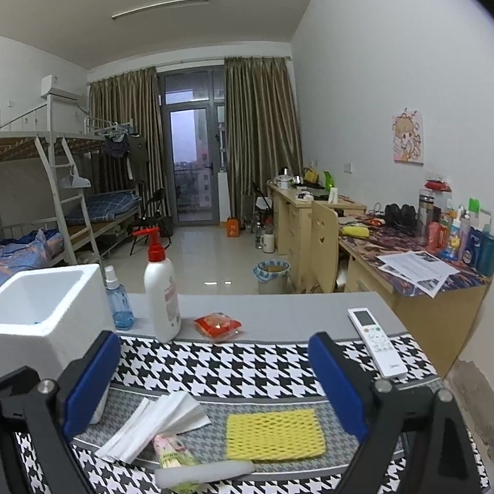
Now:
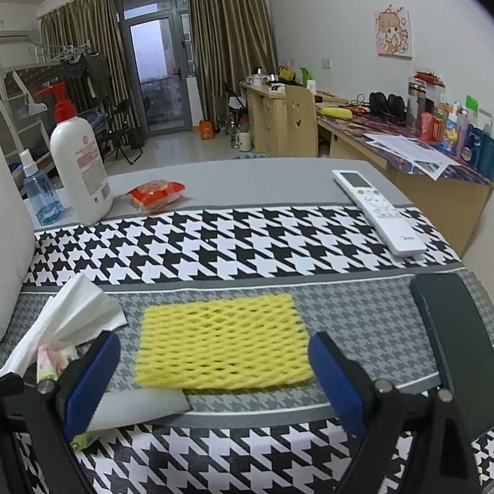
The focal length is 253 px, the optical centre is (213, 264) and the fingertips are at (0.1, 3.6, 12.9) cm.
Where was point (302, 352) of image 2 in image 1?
[319, 440]
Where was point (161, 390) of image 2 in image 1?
[240, 461]
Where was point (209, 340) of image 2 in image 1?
[266, 434]
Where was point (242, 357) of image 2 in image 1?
[286, 443]
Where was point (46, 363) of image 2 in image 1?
[168, 446]
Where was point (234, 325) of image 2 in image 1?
[281, 426]
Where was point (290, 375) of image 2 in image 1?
[312, 452]
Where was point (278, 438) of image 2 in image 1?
[303, 485]
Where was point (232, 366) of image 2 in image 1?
[280, 448]
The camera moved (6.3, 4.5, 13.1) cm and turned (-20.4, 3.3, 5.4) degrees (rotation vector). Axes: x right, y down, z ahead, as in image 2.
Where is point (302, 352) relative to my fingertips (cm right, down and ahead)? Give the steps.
In image 1: (319, 440)
Lens distortion: too large to triangulate
Depth ≈ 14.5 cm
Right of the camera ≈ 5.6 cm
Down from the camera ≈ 5.6 cm
From the fingertips = (right, down, depth) - fingertips = (5.6, 5.6, 14.5) - (0.1, 3.6, 12.9) = (5.5, 2.0, 1.6) cm
Between the fingers? no
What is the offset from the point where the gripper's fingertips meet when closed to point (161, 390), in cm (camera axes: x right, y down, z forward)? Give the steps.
In image 1: (240, 461)
Lens distortion: too large to triangulate
Depth ≈ 13.8 cm
Right of the camera ≈ -3.2 cm
Down from the camera ≈ 7.7 cm
From the fingertips = (right, down, depth) - fingertips = (-3.2, 7.7, 13.8) - (0.1, 3.6, 12.9) = (-3.3, 4.1, 0.9) cm
Between the fingers? no
